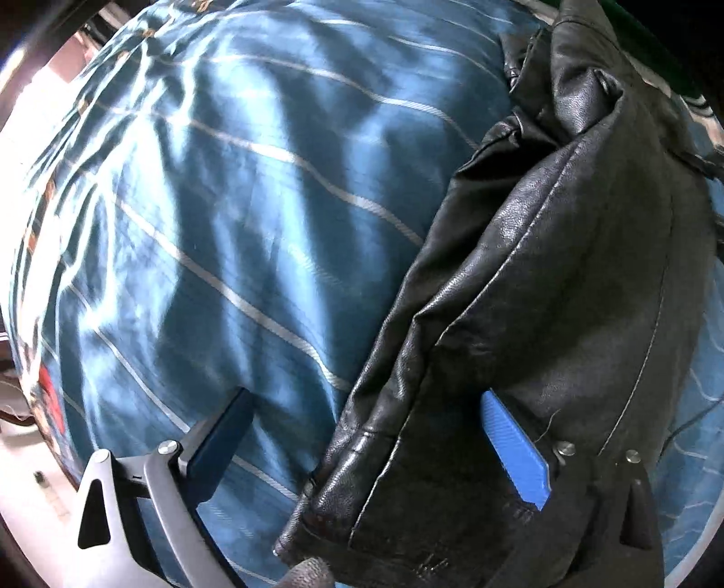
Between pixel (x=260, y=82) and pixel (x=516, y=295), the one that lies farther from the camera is pixel (x=260, y=82).
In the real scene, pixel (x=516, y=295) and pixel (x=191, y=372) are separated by 136 mm, point to point.
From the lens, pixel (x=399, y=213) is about 112 mm away.
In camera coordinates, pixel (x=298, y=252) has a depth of 109 mm.
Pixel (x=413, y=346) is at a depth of 96 mm.
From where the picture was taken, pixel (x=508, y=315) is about 95 mm away.
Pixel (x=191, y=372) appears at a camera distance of 104 mm.
